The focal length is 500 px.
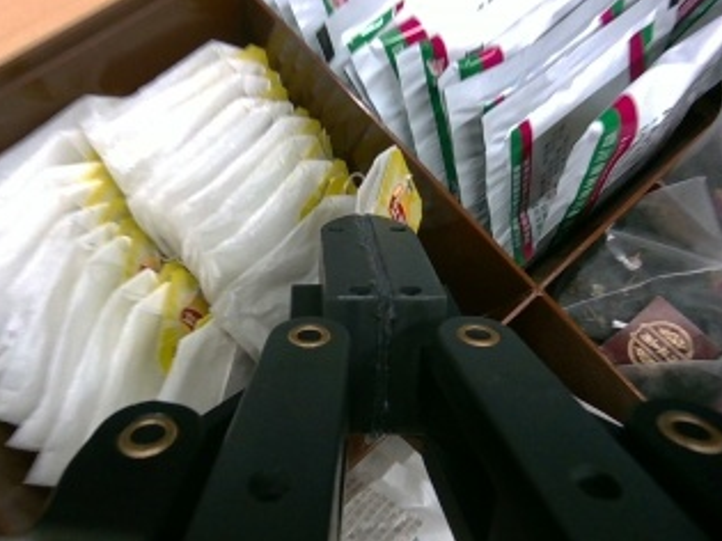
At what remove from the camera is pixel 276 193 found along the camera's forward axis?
140 millimetres

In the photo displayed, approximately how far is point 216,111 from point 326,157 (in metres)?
0.036

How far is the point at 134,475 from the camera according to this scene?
5.3 centimetres

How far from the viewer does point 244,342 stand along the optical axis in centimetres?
13.6

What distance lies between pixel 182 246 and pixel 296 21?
71 mm

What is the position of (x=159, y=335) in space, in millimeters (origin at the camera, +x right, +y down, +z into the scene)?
(-54, 18, 130)

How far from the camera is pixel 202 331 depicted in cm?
12.9

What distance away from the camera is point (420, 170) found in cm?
13.0

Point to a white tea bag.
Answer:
(285, 280)

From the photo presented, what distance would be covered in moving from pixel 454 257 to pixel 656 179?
0.059 m

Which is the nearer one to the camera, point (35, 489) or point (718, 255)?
point (35, 489)

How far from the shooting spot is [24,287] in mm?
121

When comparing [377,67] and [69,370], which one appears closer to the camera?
[69,370]

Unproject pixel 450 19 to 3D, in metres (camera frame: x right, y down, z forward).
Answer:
(0.025, -0.072, 0.143)

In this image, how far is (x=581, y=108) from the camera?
14.6cm

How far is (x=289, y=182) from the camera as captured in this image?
0.142 m

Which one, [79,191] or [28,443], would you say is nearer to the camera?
[28,443]

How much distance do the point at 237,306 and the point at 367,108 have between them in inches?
2.59
